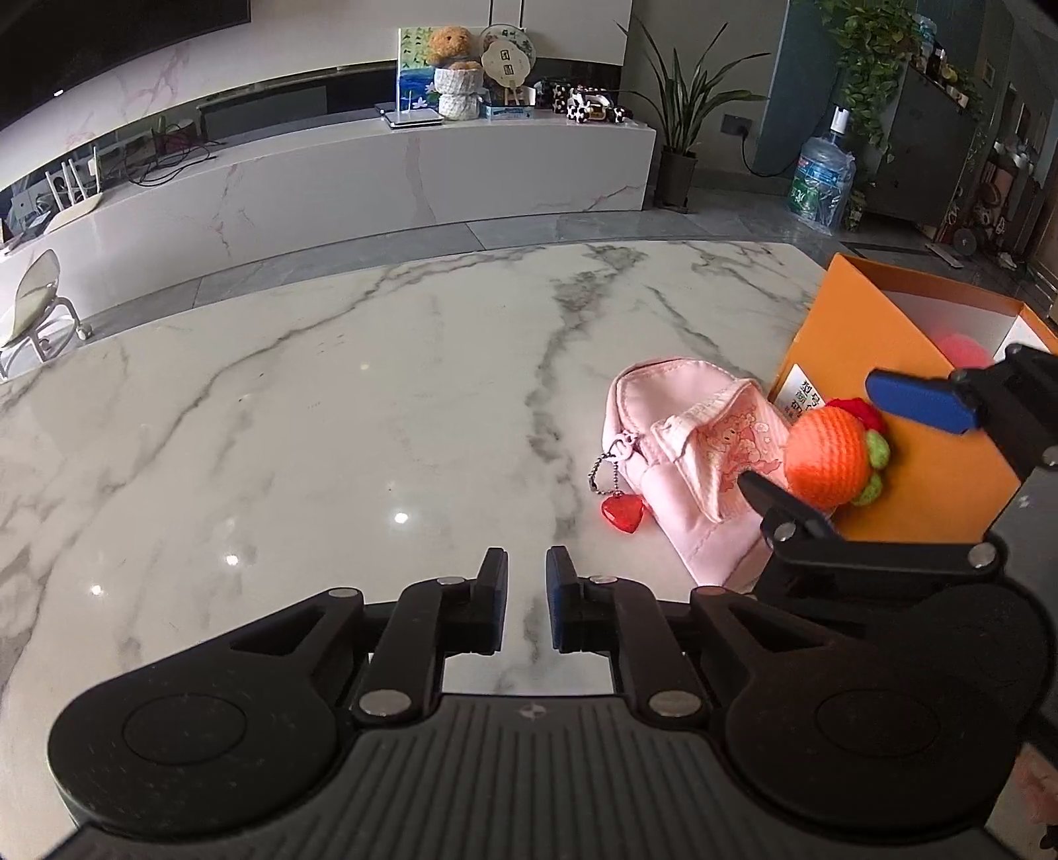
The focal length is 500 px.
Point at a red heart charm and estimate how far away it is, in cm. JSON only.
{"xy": [622, 509], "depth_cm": 22.7}
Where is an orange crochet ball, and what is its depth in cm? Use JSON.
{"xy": [828, 464], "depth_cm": 16.9}
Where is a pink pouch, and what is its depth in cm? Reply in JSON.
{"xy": [685, 425], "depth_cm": 20.6}
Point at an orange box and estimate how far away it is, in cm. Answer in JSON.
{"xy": [876, 315], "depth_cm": 18.2}
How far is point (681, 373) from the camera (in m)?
0.249
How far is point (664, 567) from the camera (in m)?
0.215
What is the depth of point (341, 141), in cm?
105.2
